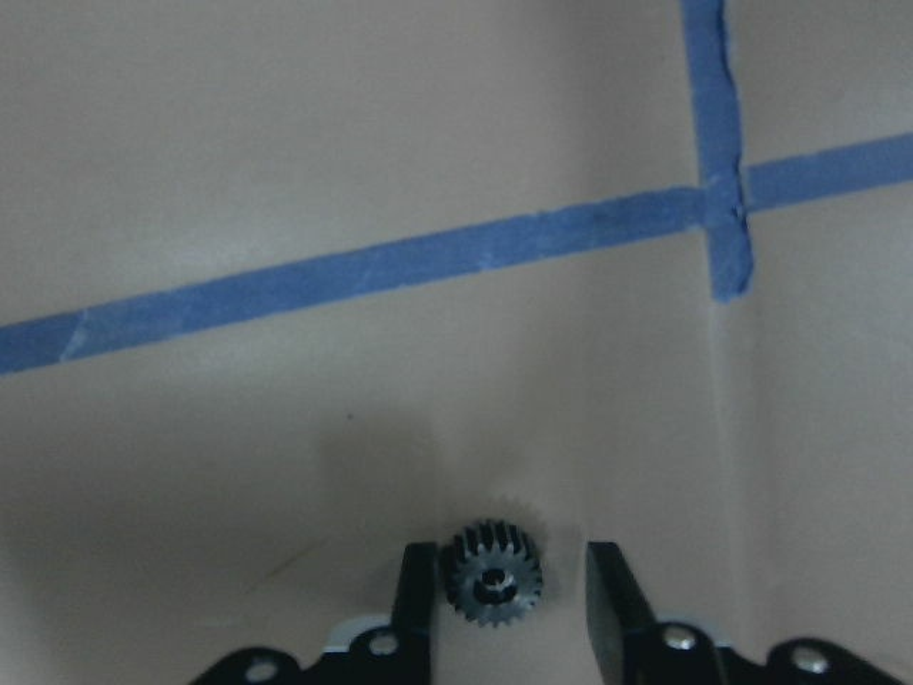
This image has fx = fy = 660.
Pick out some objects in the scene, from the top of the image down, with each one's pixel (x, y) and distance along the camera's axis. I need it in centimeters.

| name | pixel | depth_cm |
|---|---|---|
| blue tape | [715, 100] | 13.7 |
| blue tape | [886, 161] | 14.2 |
| blue tape | [96, 330] | 14.0 |
| small metal gear | [492, 572] | 15.5 |

